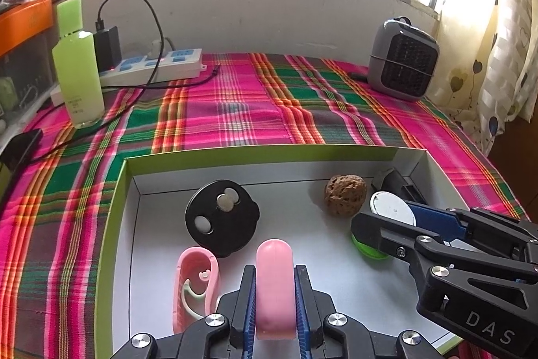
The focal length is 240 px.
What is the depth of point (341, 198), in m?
0.149
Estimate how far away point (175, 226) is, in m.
0.145
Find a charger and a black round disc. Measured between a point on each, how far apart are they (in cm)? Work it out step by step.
Charger: pixel (108, 48), depth: about 22.5 cm
Black round disc: pixel (222, 217), depth: about 13.1 cm
Gap in the image plane: about 31.3 cm
Depth gap = 22.5 - 13.1 = 9.4 cm
Straight-line distance = sqrt(gap in the image plane^2 + depth gap^2) = sqrt(31.3^2 + 9.4^2) = 32.7 cm
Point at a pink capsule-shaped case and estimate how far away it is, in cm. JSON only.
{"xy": [274, 290], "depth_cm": 10.2}
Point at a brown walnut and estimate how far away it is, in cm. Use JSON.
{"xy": [344, 194], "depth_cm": 14.8}
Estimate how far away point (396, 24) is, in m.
0.250
